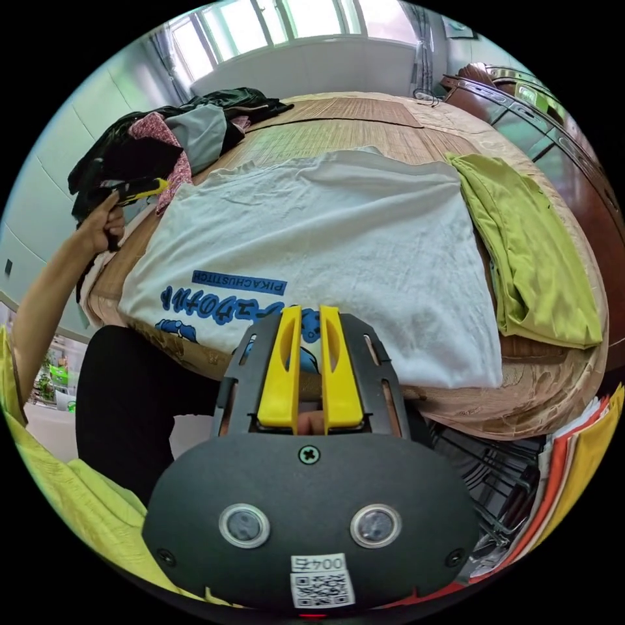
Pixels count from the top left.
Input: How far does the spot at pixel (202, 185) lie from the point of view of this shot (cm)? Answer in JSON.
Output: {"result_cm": 33.5}
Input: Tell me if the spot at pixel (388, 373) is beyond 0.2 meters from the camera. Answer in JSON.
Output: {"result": false}
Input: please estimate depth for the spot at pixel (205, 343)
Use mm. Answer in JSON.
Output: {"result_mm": 200}
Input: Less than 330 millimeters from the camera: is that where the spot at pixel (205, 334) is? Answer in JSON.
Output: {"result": true}
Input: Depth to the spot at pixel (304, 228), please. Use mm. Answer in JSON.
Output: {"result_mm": 230}
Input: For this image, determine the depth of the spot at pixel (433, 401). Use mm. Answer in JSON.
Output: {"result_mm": 158}
